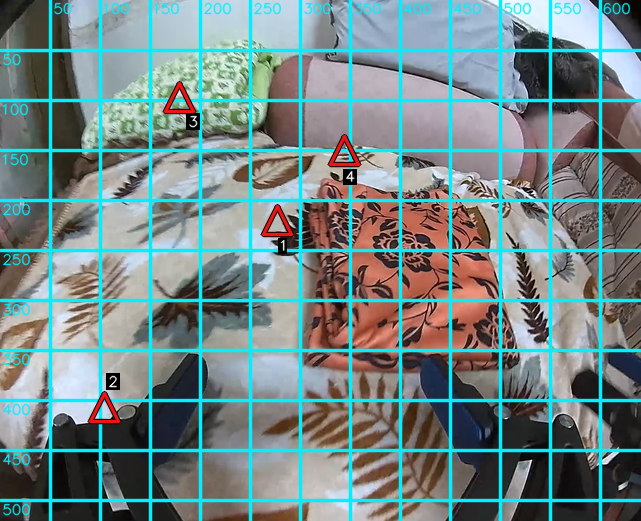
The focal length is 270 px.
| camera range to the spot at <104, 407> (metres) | 0.165 |
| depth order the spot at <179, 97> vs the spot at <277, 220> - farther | spot at <179, 97> |
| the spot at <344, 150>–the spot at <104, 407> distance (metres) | 0.637 |
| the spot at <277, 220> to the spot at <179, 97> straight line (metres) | 0.399 |
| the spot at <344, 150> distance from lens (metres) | 0.583 |
